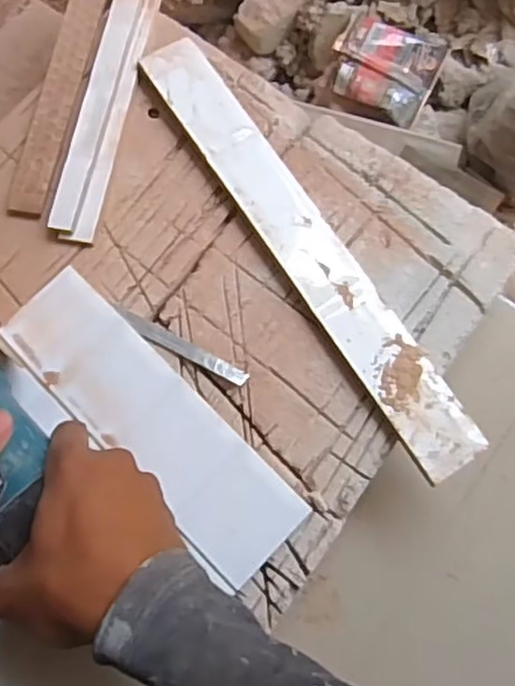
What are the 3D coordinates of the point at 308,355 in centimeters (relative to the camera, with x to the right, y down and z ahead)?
(3.7, 0.9, 48.8)

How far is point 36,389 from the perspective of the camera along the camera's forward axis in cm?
47.7

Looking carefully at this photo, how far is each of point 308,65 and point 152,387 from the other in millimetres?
434

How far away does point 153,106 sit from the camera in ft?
1.79

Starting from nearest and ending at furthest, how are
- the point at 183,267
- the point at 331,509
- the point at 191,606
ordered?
the point at 191,606, the point at 331,509, the point at 183,267

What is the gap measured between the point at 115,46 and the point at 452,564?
0.49 meters

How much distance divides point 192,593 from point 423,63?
55.9 cm

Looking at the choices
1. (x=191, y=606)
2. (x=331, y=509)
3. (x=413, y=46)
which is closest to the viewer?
(x=191, y=606)

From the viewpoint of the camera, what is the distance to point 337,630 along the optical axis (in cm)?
50.7

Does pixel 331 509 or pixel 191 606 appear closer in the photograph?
pixel 191 606

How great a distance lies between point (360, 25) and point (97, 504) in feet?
1.78

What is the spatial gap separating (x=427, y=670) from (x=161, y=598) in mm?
271

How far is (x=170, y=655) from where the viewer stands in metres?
0.31

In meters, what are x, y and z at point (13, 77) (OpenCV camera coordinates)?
(-0.234, -0.255, 0.646)

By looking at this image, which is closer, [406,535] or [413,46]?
[406,535]

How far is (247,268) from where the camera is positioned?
50.6 cm

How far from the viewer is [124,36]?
1.806 ft

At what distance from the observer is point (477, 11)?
2.189 feet

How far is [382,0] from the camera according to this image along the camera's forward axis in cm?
66.6

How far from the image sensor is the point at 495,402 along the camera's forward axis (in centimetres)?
55.0

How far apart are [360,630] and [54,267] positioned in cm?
35.7

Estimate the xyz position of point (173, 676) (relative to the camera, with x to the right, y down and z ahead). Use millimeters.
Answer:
(-38, 149, 309)

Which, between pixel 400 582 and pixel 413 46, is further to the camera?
pixel 413 46
